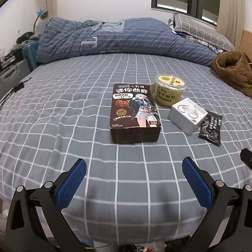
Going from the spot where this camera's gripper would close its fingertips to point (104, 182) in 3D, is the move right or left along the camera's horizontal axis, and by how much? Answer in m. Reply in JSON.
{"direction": "left", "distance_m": 0.043}

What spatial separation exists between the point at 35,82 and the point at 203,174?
744 millimetres

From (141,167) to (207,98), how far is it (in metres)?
0.35

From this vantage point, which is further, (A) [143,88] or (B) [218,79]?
(B) [218,79]

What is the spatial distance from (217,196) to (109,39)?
913mm

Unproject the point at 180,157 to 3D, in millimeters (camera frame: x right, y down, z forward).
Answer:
(102, 59, 201)

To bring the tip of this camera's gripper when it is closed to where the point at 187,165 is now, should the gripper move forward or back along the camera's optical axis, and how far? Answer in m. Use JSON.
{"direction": "back", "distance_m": 0.034}

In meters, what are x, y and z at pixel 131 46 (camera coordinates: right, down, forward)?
(0.031, -0.555, 0.698)

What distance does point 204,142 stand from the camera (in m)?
0.22

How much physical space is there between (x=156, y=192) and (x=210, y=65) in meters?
1.03

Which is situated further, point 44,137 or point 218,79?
point 218,79

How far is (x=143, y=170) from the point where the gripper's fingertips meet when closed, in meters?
0.07

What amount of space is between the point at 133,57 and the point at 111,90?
47.9 cm

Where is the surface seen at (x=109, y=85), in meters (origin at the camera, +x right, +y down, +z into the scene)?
(-0.057, -0.136, 0.386)

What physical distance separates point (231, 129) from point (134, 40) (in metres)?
0.77

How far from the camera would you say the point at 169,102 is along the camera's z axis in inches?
11.56

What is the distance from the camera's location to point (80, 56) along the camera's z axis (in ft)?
2.52

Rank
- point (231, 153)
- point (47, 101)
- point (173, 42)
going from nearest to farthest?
point (231, 153)
point (47, 101)
point (173, 42)

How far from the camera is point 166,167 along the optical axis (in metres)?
0.19

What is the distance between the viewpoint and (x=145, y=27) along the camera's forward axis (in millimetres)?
626

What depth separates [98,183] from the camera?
0.555 ft

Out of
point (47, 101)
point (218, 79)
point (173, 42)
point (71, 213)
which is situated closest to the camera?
point (71, 213)

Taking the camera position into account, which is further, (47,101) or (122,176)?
(47,101)

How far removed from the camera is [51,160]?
0.616 feet

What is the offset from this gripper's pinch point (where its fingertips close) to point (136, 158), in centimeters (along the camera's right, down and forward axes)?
(1.0, 2.1, 7.8)

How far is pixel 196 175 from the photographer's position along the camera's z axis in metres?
0.08

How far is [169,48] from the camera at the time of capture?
0.68m
